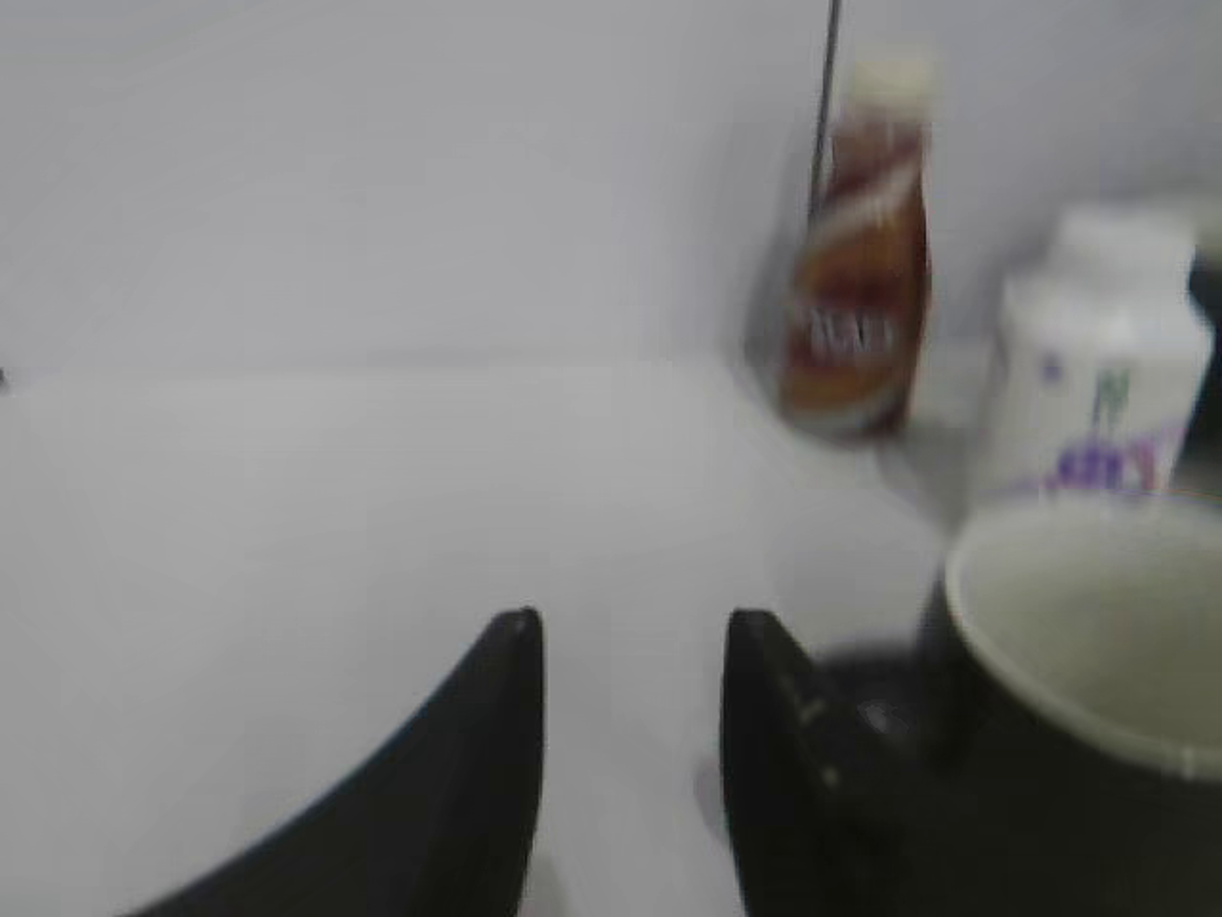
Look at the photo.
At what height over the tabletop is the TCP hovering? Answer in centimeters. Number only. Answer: 12.9
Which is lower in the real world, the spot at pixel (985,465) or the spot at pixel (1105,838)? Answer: spot at pixel (985,465)
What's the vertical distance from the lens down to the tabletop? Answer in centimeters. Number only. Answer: 21.9
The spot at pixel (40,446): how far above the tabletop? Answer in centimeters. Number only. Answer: 0.0
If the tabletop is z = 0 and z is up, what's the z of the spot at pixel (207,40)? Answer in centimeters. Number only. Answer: 15.4
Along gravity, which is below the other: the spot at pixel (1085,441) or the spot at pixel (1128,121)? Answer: spot at pixel (1085,441)
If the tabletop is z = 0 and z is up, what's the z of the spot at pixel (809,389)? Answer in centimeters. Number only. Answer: 2.5
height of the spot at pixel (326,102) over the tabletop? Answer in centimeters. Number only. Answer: 12.8
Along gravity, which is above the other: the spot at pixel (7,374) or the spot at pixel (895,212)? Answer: spot at pixel (895,212)
